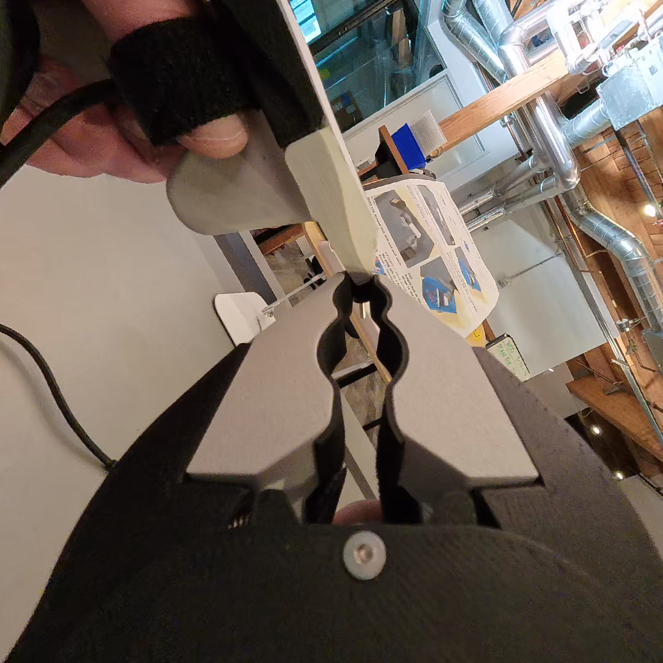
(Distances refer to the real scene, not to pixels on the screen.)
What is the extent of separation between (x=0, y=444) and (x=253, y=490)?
0.230 m

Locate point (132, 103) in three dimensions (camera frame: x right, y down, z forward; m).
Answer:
(-0.051, -0.060, 0.094)

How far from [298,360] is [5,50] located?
101mm

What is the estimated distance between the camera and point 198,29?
0.277ft

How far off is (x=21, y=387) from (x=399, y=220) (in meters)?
0.490

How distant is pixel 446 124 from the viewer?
2.527m

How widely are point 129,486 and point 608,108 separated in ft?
10.168

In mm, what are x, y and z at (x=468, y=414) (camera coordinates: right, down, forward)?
(30, 17, 74)

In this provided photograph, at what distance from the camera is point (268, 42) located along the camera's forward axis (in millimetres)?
80

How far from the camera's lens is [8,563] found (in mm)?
200

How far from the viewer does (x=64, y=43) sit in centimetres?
10.6

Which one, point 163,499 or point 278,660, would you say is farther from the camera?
point 163,499

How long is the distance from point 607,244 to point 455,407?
153.01 inches

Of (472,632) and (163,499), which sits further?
(163,499)

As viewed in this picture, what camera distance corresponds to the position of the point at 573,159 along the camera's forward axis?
8.573 feet

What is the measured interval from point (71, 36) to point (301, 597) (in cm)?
15.0

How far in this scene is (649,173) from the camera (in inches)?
118.62

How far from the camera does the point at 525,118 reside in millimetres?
2733

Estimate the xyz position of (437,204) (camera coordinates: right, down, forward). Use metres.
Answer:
(0.211, -0.249, 0.660)

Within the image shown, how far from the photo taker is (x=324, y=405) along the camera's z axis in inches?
3.08
